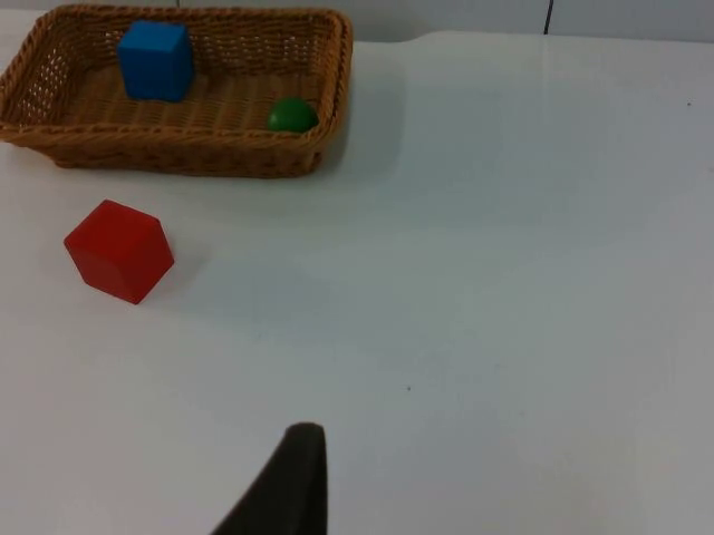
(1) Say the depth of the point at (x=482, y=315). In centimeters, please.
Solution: 48.9 centimeters
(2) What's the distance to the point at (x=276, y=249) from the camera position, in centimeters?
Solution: 54.0 centimeters
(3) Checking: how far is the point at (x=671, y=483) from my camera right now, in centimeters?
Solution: 40.6 centimeters
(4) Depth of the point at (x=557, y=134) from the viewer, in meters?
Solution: 0.621 meters
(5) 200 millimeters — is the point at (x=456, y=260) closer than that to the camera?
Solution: no
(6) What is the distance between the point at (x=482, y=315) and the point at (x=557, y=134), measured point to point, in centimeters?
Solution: 22.6 centimeters
